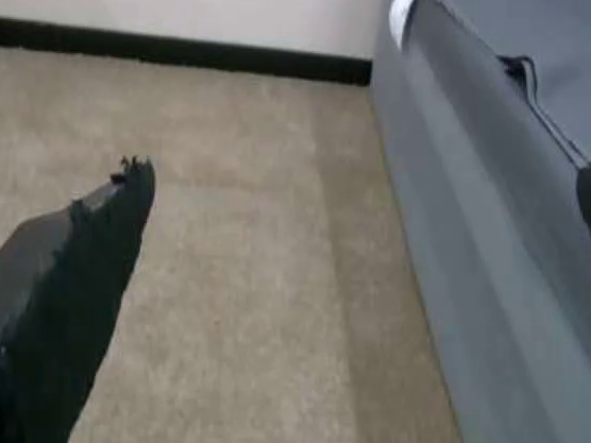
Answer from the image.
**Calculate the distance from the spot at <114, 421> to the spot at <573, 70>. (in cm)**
53.5 centimetres

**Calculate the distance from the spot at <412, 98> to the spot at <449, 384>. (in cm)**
30.9 centimetres

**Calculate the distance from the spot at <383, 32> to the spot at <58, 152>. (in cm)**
61.1 centimetres

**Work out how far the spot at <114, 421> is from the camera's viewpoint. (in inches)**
22.4 inches

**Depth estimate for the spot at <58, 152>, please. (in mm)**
874 millimetres

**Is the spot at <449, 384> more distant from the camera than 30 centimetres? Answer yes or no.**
yes

